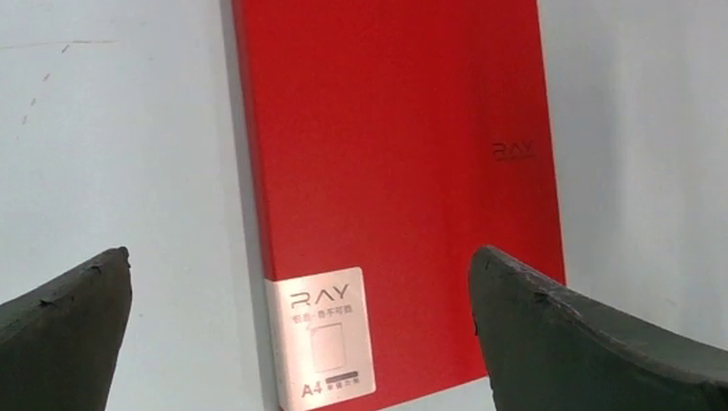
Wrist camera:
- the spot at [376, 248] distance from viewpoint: 37.6 cm
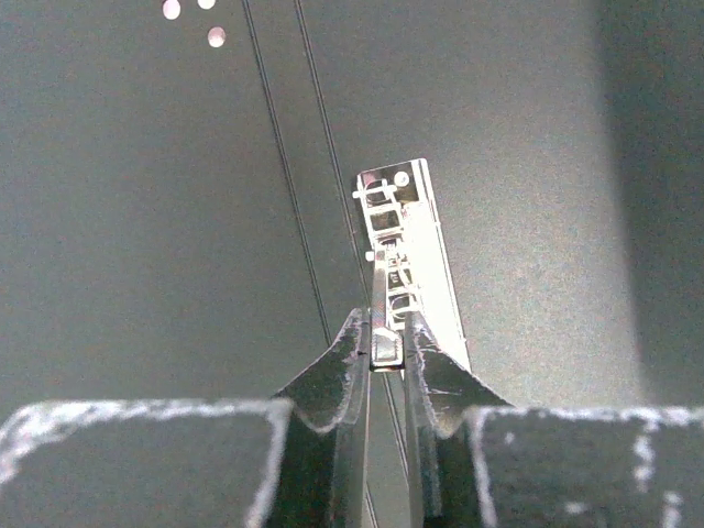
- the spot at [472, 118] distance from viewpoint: 19.6 cm
